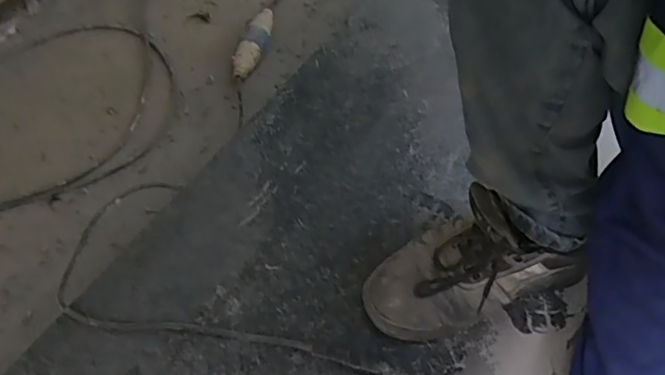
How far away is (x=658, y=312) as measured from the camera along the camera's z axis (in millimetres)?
330

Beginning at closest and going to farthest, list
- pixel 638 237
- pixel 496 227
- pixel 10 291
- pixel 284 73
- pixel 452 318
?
pixel 638 237
pixel 496 227
pixel 452 318
pixel 10 291
pixel 284 73

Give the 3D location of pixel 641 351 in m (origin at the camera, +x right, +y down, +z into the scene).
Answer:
(0.197, 0.104, 0.332)

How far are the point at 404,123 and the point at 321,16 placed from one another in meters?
0.496

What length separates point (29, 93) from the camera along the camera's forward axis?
903mm

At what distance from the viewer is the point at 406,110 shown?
0.760 m

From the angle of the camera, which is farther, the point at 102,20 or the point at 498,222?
the point at 102,20

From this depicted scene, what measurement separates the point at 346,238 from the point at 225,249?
0.145 meters

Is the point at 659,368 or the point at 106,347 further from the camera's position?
the point at 106,347

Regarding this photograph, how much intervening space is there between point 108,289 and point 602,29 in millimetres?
540

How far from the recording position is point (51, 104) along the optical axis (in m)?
0.893

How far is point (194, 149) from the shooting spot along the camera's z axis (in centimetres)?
90.2

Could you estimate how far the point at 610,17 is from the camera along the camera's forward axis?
28.3 cm

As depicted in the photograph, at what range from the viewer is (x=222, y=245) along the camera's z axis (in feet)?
2.068

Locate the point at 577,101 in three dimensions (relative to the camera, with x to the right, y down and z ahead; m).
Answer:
(0.164, -0.058, 0.352)

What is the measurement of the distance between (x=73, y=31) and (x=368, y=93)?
0.629 metres

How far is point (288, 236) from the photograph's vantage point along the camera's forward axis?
0.644 metres

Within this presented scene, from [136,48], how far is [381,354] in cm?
74.4

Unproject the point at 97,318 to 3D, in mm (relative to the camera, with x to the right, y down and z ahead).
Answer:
(-254, 141, 568)

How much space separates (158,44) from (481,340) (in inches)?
31.38

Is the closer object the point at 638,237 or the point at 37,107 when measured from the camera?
the point at 638,237

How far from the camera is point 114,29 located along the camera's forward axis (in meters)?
1.016

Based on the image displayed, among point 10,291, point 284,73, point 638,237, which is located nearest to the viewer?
point 638,237
